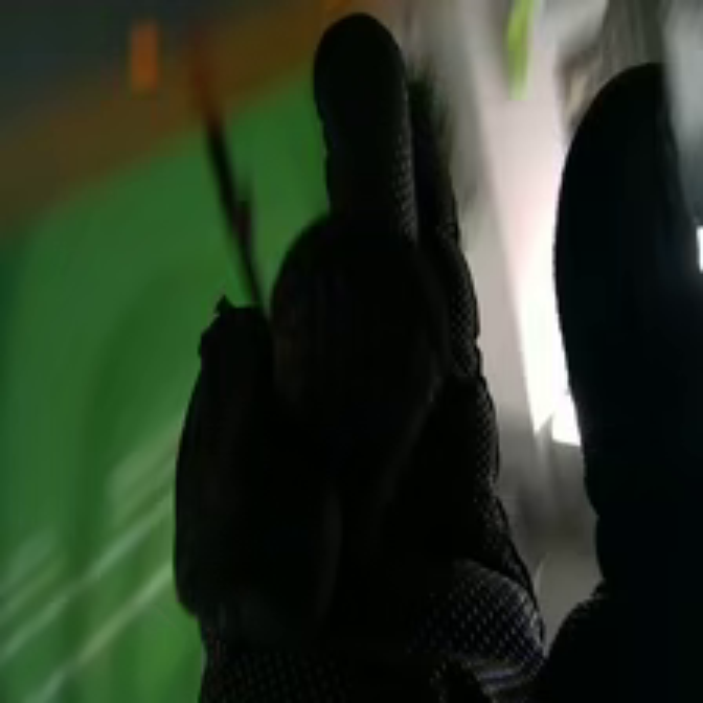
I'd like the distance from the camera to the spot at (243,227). ~40 centimeters.
